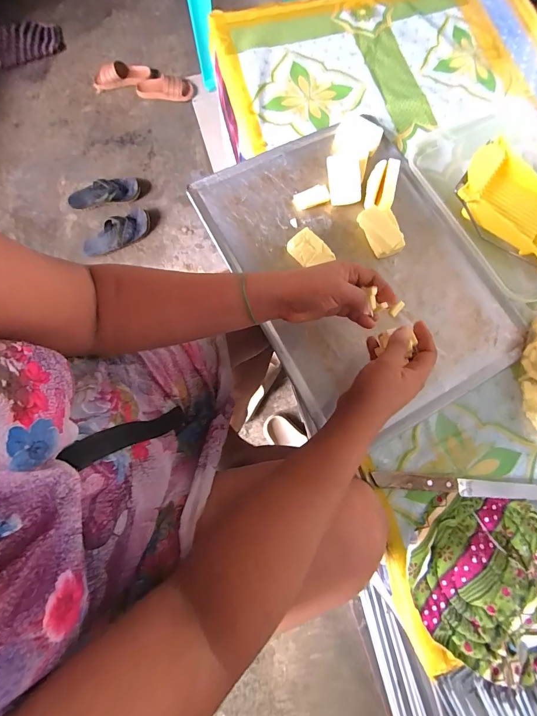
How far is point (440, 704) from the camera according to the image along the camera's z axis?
1.837 ft

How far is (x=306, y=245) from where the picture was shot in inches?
18.29

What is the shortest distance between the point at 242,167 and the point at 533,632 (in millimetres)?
687

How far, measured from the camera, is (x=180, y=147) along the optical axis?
58.08 inches

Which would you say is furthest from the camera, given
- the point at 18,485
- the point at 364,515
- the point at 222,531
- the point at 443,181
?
the point at 443,181

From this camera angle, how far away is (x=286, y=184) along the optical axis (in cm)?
50.9

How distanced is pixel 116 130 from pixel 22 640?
1792mm

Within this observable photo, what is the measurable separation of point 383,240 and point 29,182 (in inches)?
62.64

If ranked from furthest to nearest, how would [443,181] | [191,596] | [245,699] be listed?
[245,699], [443,181], [191,596]

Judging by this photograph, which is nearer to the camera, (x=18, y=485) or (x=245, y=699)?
(x=18, y=485)

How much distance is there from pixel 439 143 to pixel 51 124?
1840mm

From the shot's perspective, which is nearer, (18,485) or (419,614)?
(18,485)

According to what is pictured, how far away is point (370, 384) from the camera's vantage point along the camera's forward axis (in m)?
0.337

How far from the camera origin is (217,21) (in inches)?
22.67

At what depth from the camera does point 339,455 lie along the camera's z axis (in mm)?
321

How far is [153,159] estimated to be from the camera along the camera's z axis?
4.988ft

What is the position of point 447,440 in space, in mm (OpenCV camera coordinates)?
(235, 101, 431)

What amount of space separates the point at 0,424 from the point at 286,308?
25.1 centimetres

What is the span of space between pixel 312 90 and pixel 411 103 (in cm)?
16.6

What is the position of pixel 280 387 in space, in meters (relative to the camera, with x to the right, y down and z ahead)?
(0.058, 0.091, 1.239)

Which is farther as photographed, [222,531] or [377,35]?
[377,35]

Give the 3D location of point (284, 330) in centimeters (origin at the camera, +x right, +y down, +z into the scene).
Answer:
(2.8, -4.4, 47.4)

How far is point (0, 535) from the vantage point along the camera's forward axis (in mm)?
240
